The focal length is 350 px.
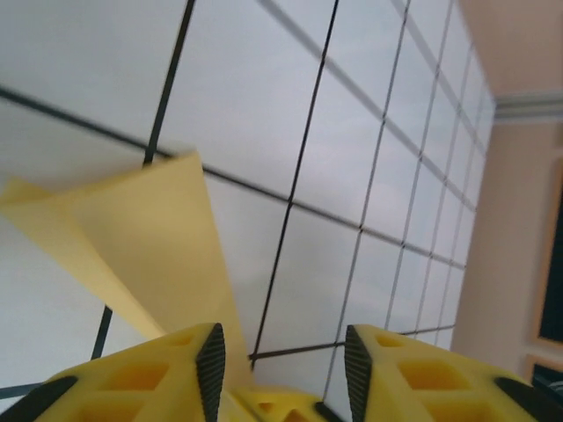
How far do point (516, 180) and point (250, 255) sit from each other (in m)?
0.631

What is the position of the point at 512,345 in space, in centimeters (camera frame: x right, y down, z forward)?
(39.5, 22.5, 58.5)

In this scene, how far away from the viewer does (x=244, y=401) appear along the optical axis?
15.1cm

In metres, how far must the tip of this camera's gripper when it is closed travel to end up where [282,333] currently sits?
0.150

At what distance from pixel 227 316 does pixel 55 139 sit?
0.401ft

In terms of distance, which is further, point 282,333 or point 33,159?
point 282,333

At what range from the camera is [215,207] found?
18.1cm

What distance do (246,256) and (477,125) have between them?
51.0 cm

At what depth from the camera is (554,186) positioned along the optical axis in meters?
0.601

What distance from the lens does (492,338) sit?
60.3cm

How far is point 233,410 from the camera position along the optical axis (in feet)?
0.487

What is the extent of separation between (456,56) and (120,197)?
0.456m

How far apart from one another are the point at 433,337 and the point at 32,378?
0.506m

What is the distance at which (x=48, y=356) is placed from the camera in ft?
0.429

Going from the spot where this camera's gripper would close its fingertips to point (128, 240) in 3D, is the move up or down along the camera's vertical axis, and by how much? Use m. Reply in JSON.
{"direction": "up", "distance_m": 0.022}

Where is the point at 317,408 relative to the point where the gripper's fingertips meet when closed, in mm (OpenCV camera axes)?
(15, 53, 60)

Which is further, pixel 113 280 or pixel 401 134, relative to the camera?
pixel 401 134

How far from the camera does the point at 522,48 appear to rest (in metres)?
0.505

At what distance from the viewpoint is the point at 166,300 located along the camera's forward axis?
16.5 centimetres

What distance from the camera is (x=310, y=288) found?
0.255 metres

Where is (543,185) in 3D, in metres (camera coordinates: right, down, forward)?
(0.467, -0.048, 0.610)

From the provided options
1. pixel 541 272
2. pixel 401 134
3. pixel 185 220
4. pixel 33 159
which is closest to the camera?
pixel 33 159

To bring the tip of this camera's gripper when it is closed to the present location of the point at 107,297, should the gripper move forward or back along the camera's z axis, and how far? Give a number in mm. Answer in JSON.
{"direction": "forward", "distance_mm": 51}

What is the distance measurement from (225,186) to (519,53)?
55.5 cm

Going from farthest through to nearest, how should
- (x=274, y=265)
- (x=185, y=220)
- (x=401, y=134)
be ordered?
(x=401, y=134)
(x=274, y=265)
(x=185, y=220)

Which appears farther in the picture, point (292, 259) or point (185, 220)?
point (292, 259)

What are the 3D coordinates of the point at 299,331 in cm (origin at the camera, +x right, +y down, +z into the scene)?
(1.4, 8.6, 25.1)
